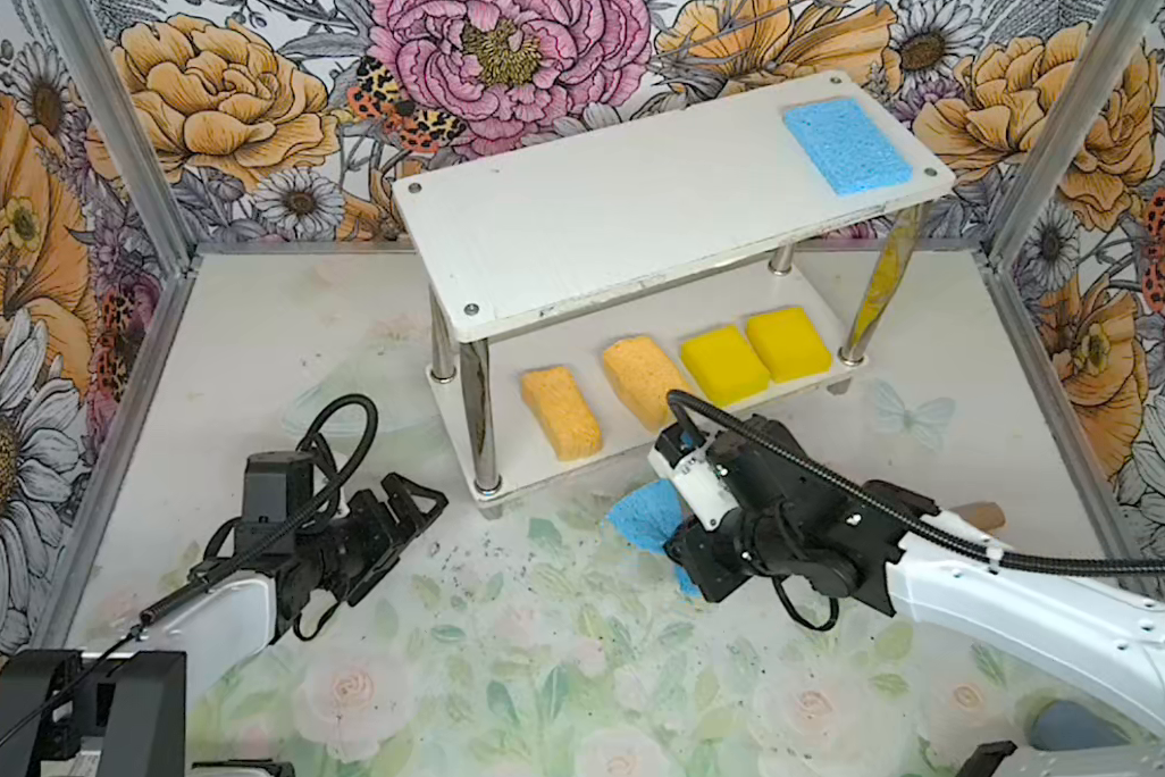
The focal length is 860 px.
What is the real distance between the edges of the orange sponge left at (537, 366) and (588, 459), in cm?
12.3
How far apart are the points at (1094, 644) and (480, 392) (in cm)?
48.7
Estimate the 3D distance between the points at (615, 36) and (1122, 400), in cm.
74.5
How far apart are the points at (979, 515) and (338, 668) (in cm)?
70.0
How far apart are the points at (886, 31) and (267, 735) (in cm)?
102.4
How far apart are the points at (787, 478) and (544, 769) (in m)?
0.382
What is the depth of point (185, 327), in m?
1.157
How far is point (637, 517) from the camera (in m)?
0.848
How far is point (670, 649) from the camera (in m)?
0.874
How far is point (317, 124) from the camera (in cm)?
113.2
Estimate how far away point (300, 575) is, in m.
0.698
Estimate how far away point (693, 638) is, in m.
0.883
